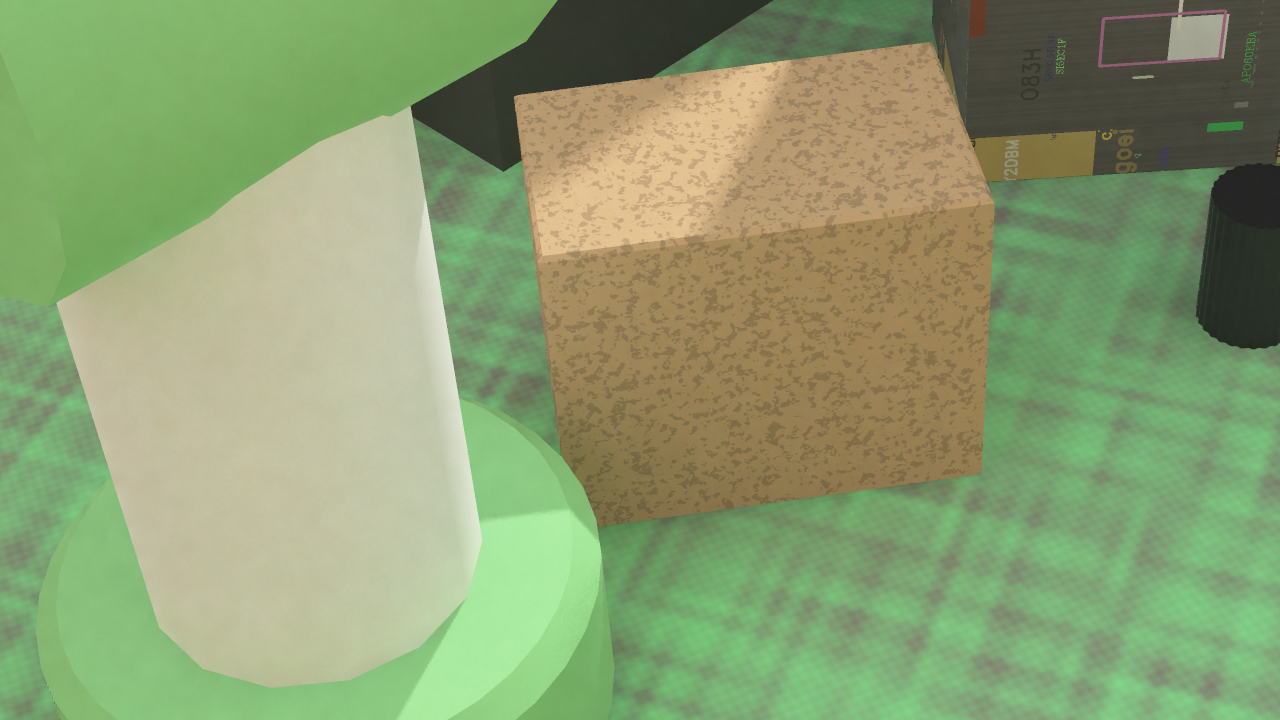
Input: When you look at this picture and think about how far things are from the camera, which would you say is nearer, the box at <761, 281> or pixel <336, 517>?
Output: pixel <336, 517>
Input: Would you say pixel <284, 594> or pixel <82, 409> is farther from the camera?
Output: pixel <82, 409>
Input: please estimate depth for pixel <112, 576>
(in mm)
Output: 351
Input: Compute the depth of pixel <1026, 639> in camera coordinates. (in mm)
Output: 375
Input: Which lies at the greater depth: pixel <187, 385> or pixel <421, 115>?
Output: pixel <421, 115>
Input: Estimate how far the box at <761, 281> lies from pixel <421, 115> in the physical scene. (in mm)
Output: 145
